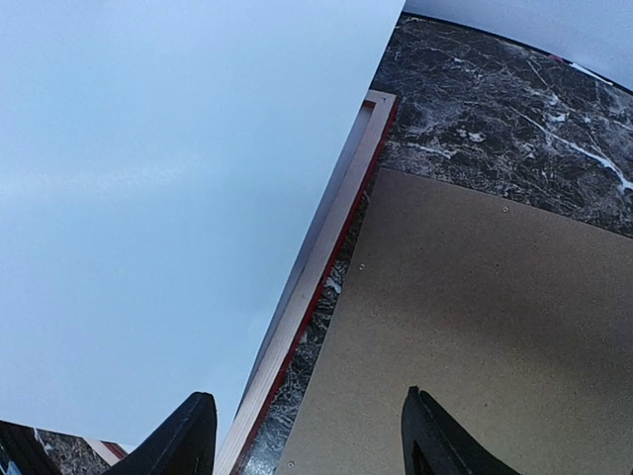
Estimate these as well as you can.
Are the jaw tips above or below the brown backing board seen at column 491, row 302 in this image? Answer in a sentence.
The jaw tips appear below the brown backing board seen at column 491, row 302 in the image.

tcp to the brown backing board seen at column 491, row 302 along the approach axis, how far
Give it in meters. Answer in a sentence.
In the pointing direction, the distance still to close between the jaws and the brown backing board seen at column 491, row 302 is 0.127 meters.

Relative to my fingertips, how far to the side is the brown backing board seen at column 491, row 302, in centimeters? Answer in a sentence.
The lateral move that lines the hand up with the brown backing board seen at column 491, row 302 is 14.0 centimeters right.

